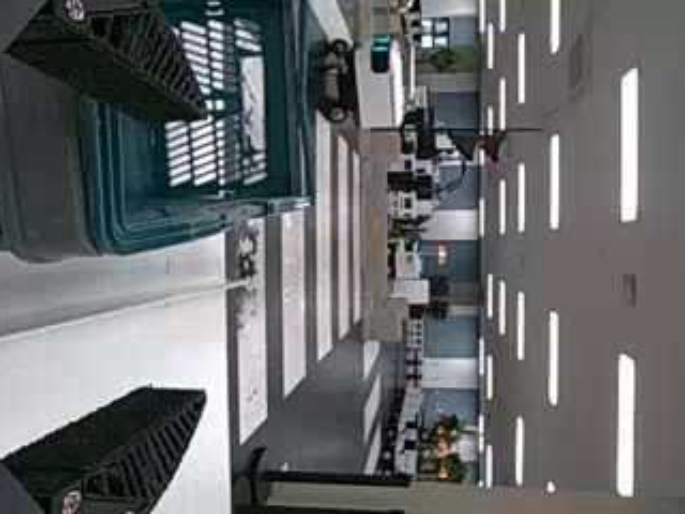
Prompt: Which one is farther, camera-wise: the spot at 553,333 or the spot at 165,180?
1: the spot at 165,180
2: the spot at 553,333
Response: 2

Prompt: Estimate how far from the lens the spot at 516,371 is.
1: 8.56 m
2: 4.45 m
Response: 1

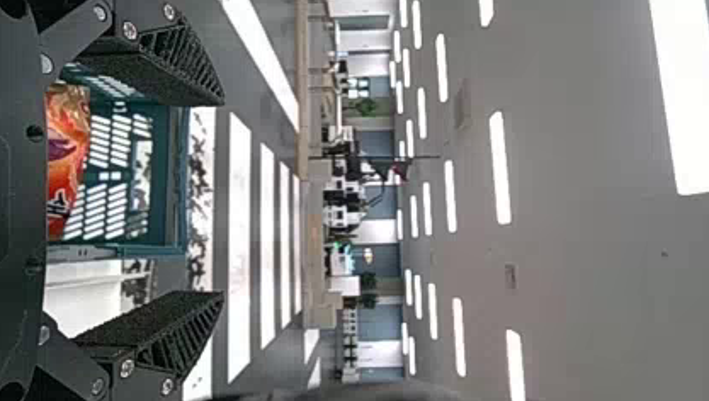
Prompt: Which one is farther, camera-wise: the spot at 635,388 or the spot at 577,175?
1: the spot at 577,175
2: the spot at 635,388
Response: 1

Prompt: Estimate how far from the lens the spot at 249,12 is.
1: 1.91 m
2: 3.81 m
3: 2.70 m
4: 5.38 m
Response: 2

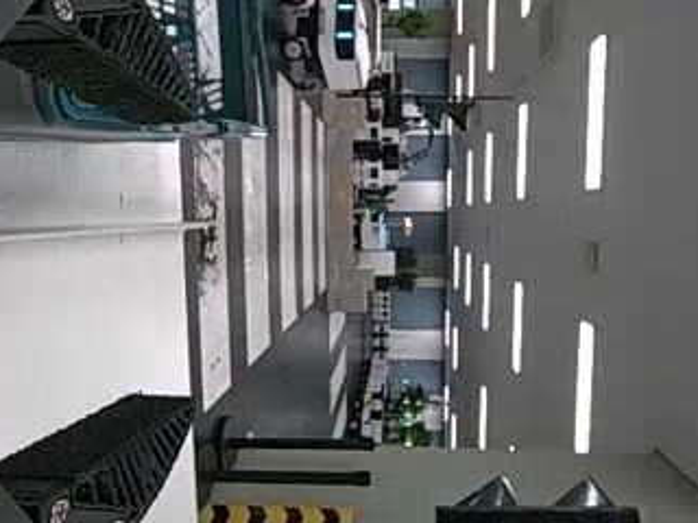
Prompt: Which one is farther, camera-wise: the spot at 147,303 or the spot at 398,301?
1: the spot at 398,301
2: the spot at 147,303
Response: 1

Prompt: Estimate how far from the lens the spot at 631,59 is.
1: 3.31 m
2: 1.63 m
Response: 1

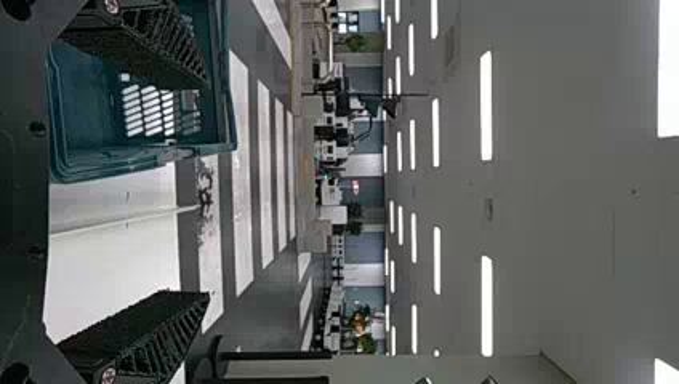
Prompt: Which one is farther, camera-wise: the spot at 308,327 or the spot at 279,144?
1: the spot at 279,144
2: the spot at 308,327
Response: 2

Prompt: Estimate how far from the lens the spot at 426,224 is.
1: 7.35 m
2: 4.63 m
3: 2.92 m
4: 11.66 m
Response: 1

